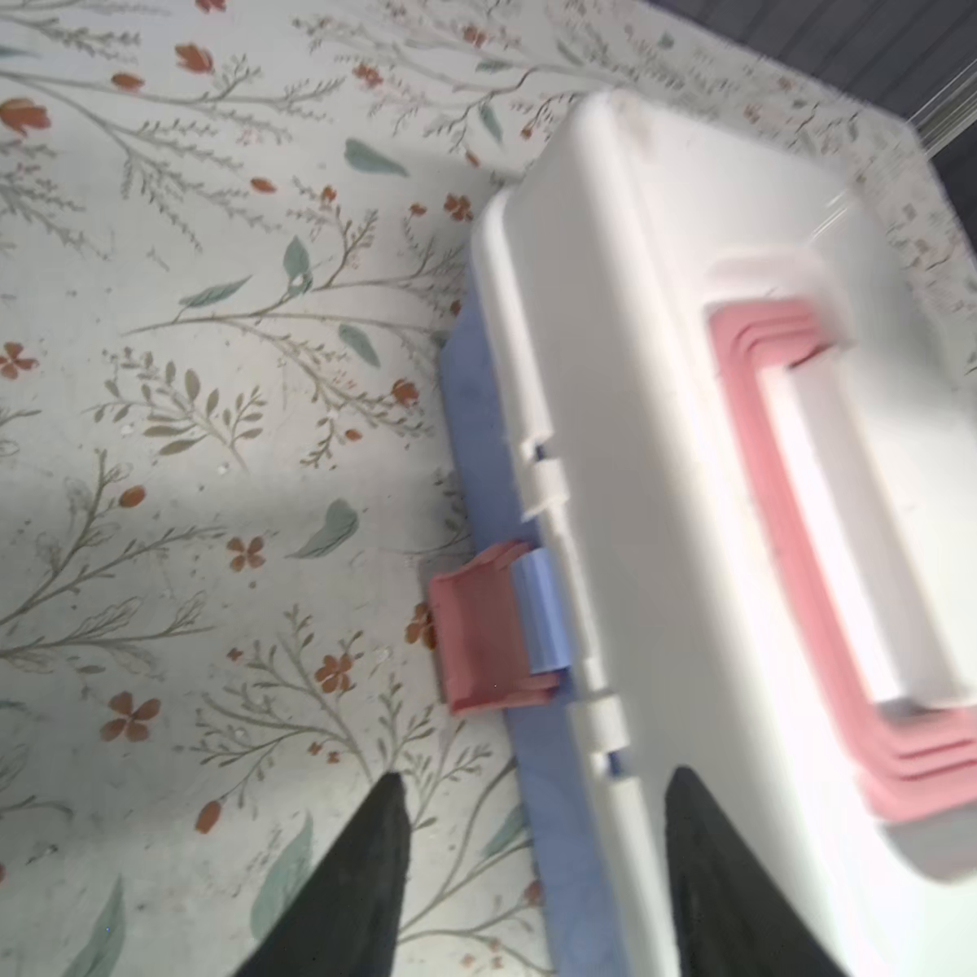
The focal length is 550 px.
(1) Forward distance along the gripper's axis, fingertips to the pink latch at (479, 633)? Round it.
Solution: ~9 cm
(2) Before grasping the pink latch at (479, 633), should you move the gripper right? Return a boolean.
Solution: false
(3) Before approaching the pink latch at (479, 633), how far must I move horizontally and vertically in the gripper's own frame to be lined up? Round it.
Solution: 2 cm left, then 4 cm down
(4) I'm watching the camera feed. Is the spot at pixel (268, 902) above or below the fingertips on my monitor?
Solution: below
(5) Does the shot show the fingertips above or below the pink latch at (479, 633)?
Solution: below
